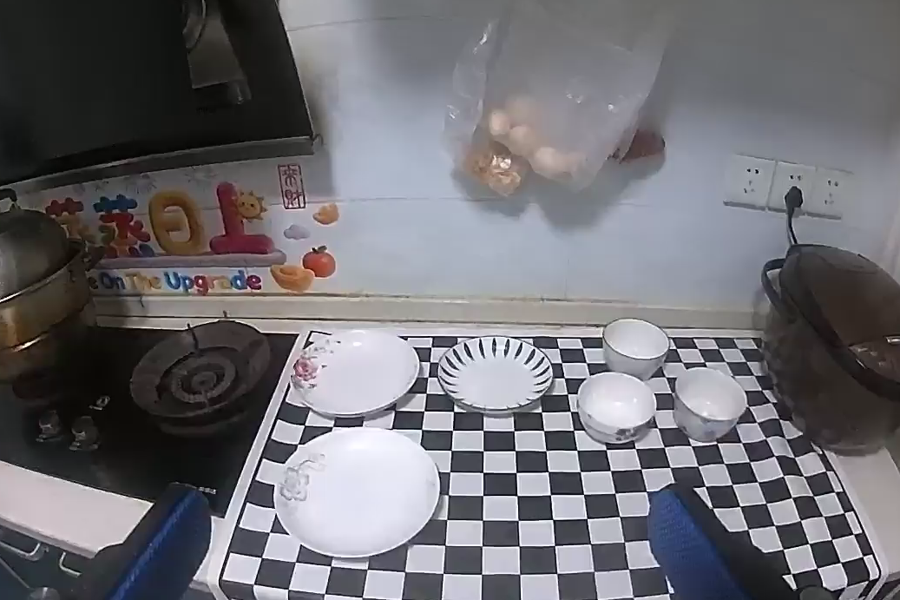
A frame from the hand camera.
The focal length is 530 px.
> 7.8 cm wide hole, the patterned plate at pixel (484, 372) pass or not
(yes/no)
No
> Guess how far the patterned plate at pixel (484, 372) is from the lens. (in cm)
86.6 cm
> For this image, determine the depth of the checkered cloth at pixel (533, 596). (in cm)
53.9 cm
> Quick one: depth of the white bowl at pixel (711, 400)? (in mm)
712 mm
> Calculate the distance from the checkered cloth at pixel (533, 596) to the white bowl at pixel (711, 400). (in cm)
40.2 cm
